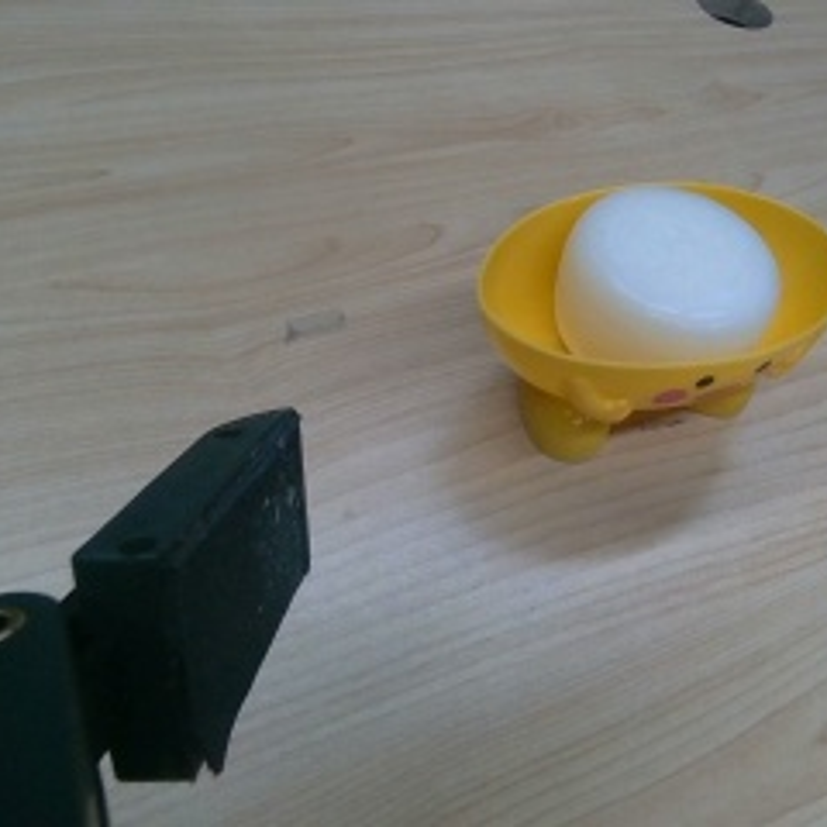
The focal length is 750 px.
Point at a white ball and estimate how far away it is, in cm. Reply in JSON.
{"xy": [670, 267], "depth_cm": 21.4}
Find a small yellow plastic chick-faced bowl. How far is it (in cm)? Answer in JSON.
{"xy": [584, 394], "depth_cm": 21.0}
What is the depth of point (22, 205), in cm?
27.4
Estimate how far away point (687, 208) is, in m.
0.229
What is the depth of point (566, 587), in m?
0.222
